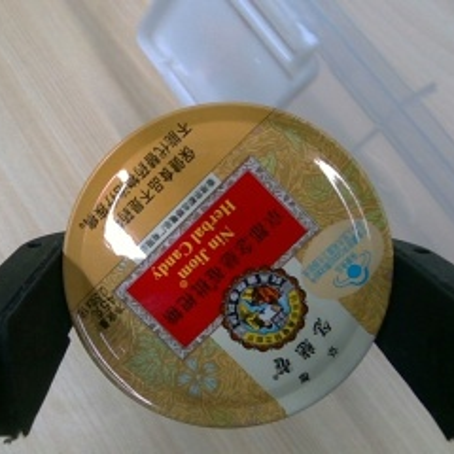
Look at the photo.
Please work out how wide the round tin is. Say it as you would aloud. seven centimetres
